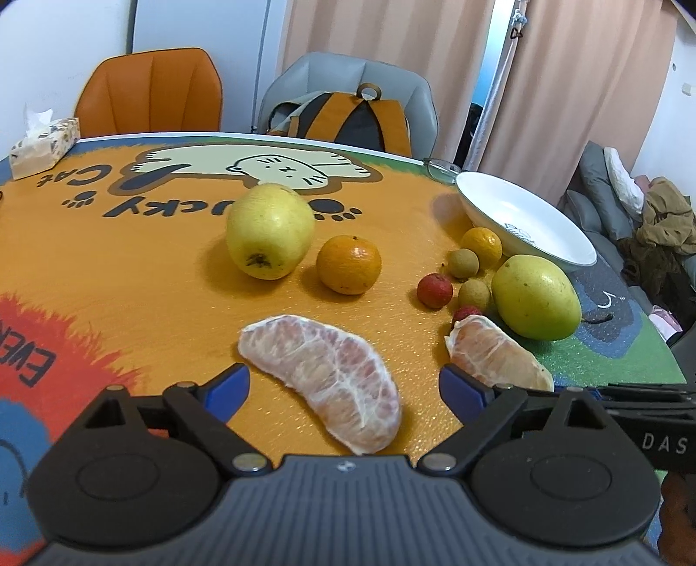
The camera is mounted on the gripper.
Question: Grasp planning: width of the small red fruit at <433, 291>?
Answer: 2.5cm

Question: Would a 3cm slot accommodate the peeled pomelo segment at <342, 378> widthwise? Yes or no?
Answer: No

Question: Between the small red fruit at <433, 291> and the backpack, what's closest to the camera?
Answer: The small red fruit

